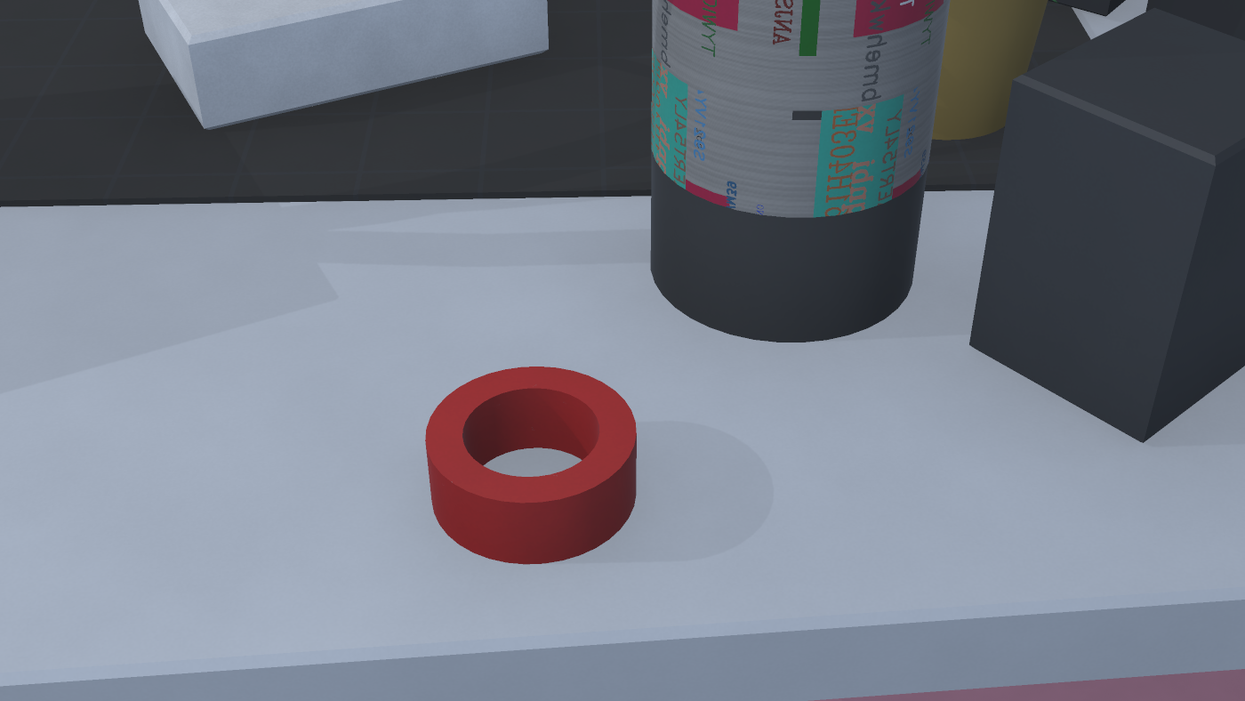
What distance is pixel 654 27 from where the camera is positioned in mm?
400

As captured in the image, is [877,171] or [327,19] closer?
[877,171]

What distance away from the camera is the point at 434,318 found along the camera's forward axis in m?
0.430

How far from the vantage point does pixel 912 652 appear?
1.141 ft

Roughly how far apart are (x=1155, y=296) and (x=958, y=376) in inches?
2.41

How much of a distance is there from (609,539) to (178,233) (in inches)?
7.28

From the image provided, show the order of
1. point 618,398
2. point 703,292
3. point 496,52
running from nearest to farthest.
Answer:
point 618,398
point 703,292
point 496,52

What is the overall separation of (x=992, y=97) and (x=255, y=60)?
238 mm

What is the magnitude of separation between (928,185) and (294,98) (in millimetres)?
210

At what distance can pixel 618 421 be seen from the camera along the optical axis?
0.365 m

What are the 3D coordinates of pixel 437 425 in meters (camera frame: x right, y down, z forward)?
(-0.043, 0.018, 0.364)

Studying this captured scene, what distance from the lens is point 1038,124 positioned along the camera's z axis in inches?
14.52

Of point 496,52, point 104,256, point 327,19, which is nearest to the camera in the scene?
point 104,256

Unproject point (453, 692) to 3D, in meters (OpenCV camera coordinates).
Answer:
(-0.037, 0.075, 0.342)

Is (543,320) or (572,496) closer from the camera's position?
(572,496)

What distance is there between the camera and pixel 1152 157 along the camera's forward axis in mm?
348

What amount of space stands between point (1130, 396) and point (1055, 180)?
5.7 centimetres

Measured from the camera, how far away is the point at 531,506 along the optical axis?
34.3 centimetres

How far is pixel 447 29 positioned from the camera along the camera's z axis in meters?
0.529

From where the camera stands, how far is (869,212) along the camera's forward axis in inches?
15.77

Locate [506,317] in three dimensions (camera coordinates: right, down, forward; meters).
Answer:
(-0.032, -0.009, 0.430)

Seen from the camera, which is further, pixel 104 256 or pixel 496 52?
pixel 496 52

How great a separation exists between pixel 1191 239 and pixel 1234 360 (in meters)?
0.067
